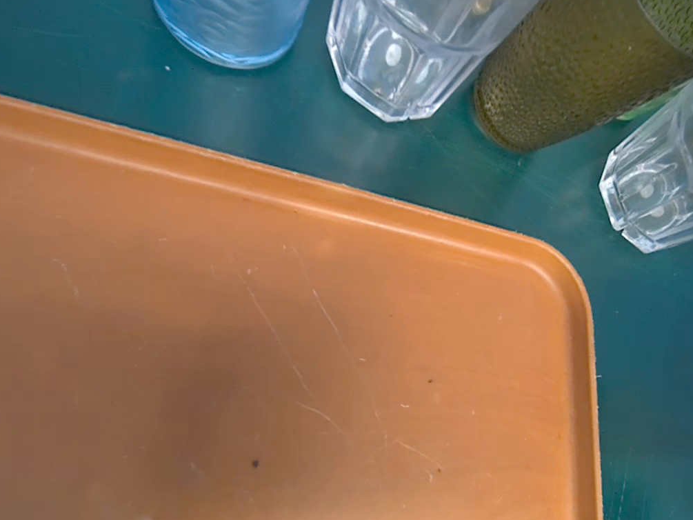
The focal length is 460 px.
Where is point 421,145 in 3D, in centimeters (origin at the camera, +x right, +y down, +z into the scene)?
(3.9, -5.3, 24.0)

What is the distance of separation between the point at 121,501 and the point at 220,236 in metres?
0.10

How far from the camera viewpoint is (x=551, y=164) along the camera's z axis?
263mm

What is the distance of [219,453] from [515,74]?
0.20 m

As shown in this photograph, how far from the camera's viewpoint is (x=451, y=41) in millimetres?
190

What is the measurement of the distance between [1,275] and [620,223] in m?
0.29

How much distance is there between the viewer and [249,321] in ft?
0.60

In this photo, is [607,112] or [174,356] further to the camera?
[607,112]

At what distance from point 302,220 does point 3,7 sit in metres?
0.14

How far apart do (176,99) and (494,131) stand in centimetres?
15.6

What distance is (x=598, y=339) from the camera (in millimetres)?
235

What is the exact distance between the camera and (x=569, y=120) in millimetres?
217

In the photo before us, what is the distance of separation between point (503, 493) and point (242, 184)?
166 millimetres

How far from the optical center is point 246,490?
164mm

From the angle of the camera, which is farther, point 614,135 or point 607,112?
point 614,135

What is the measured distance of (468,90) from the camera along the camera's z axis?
0.854ft

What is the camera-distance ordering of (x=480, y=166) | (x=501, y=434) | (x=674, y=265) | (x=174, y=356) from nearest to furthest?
(x=174, y=356) → (x=501, y=434) → (x=480, y=166) → (x=674, y=265)

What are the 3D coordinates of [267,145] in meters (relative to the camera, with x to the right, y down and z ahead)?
(-0.034, -0.045, 0.214)

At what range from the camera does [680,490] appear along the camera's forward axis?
22.0cm

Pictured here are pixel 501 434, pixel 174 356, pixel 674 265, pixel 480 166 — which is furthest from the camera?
pixel 674 265

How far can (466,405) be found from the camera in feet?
0.65

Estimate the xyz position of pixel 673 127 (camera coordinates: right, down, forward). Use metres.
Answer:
(0.162, -0.060, 0.226)

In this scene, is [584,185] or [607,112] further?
[584,185]
